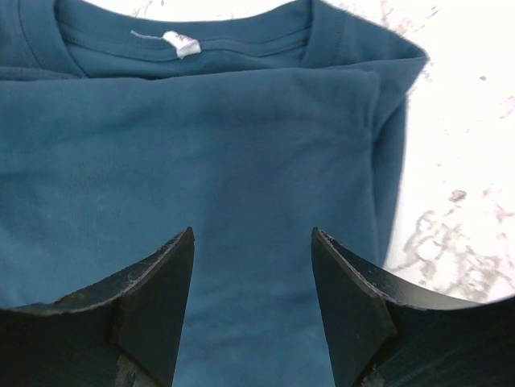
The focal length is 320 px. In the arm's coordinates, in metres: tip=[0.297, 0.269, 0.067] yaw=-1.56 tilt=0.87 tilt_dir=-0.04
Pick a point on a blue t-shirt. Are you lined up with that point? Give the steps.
Blue t-shirt: pixel (256, 140)
Spot straight below the gripper: (249, 230)
Gap right in the picture ≈ 0.005 m
Gap up in the picture ≈ 0.052 m
Picture right, in the arm's axes = (cos(yaw), sin(yaw)) = (cos(-1.56), sin(-1.56)) = (0.011, -1.000)
Picture up, in the arm's axes = (-sin(yaw), cos(yaw)) = (1.000, 0.011)
Move = gap right × picture right + gap up × picture up = 0.005 × (0.011, -1.000) + 0.052 × (1.000, 0.011) = (0.052, -0.004) m
Target = tip + move = (0.297, 0.269) + (0.052, -0.004) = (0.349, 0.265) m
Distance to move = √(0.052² + (-0.004)²) = 0.052 m
Lined up (within 0.02 m)? 0.052 ≥ 0.02, so no
